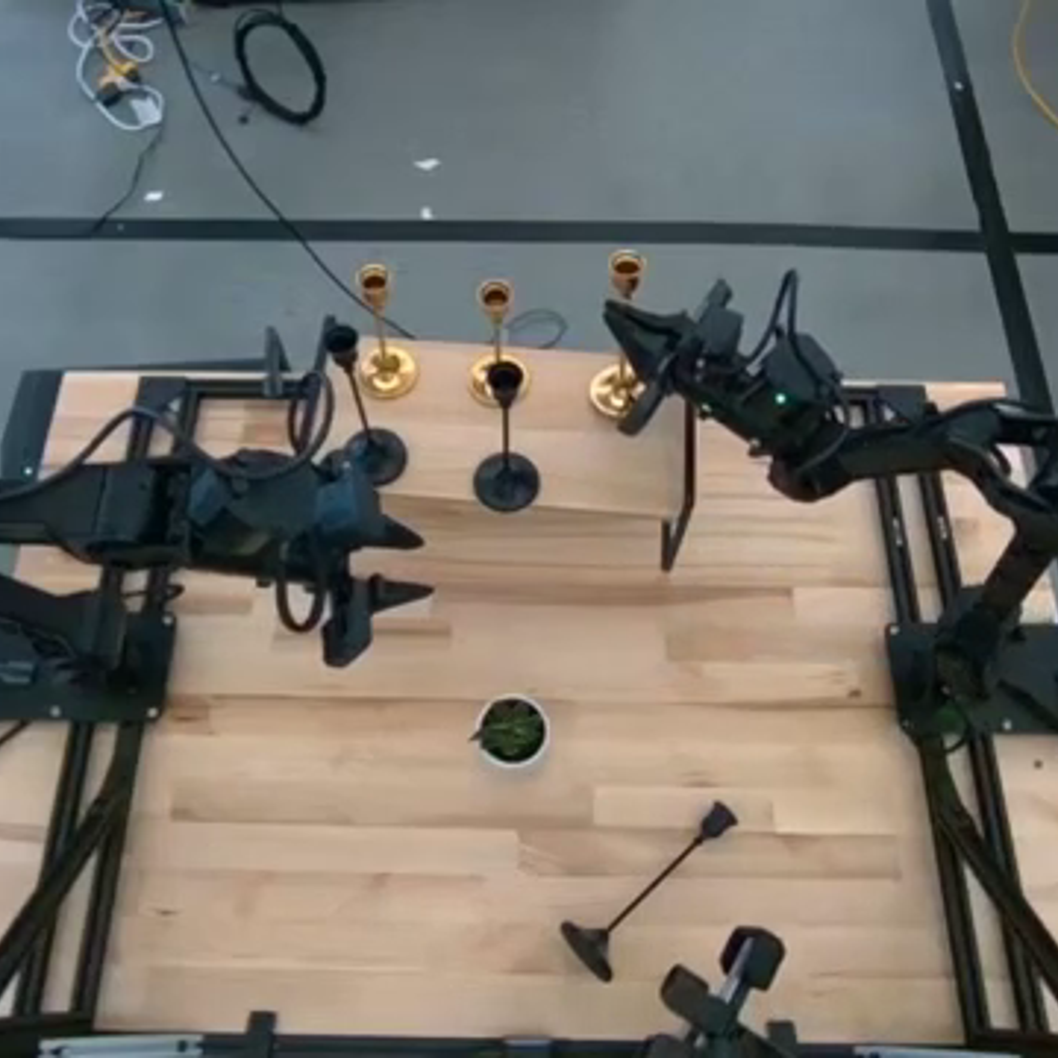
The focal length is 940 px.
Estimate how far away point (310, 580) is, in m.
0.748
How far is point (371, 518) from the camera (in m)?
0.709
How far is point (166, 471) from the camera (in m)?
0.697
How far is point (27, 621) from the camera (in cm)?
85.3
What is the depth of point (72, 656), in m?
0.889
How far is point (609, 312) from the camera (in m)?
0.925
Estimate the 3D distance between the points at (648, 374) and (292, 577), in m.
0.403
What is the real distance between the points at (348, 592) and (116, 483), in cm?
18.9
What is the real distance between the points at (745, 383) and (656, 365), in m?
0.087
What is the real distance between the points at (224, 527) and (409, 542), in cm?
20.3
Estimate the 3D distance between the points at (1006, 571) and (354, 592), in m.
0.558
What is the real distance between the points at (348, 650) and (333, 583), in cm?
6.3
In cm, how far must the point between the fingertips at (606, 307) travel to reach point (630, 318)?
2.6
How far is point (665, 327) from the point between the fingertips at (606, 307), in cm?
6.3
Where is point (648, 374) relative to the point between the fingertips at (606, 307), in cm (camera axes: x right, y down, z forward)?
3.9, 6.9, -1.3
